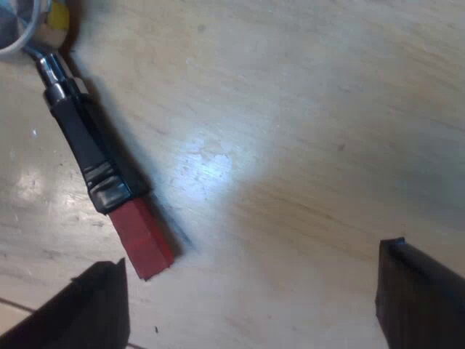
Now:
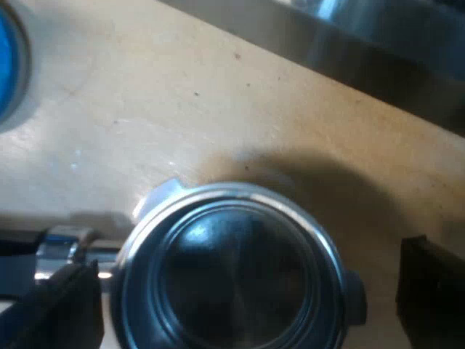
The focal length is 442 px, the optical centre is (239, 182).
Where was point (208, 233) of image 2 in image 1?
out of view
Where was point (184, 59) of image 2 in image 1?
out of view
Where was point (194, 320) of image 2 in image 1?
out of view
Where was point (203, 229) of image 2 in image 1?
out of view
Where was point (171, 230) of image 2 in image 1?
out of view
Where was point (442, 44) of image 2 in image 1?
out of view
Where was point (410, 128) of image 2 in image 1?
out of view
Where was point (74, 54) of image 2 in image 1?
out of view
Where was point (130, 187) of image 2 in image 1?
out of view
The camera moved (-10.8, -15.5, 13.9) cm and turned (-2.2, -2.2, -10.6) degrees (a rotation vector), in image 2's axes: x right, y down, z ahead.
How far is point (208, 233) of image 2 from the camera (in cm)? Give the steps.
Same point in image 1: out of view, so can't triangulate
Depth: about 12.2 cm
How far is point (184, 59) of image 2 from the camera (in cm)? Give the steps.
Same point in image 1: out of view, so can't triangulate
Depth: about 14.7 cm
